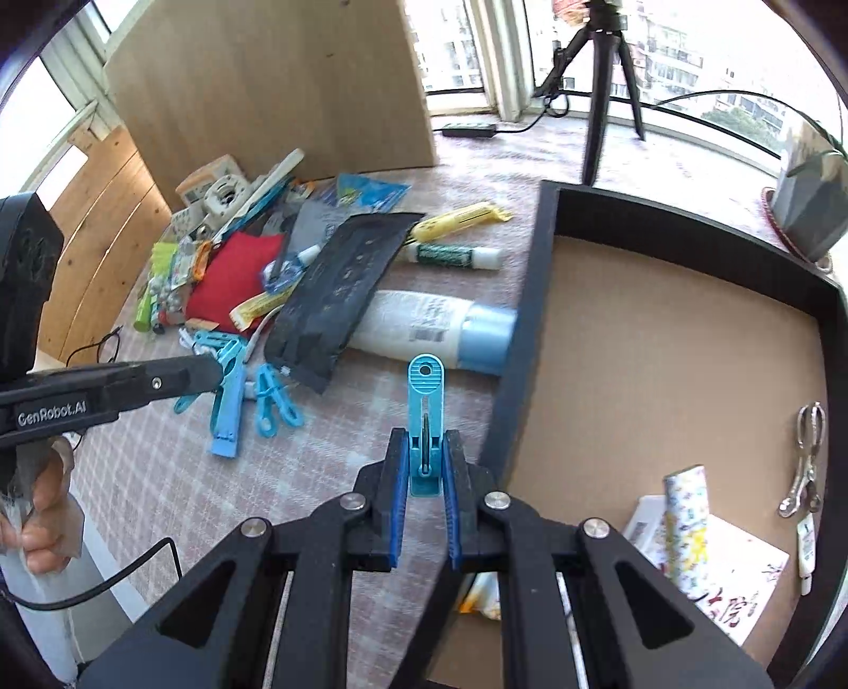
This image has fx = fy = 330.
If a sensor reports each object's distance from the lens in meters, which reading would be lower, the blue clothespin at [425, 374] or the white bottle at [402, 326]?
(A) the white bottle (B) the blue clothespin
B

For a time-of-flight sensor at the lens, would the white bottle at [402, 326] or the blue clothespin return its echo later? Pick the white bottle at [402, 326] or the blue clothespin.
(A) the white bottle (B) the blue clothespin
A

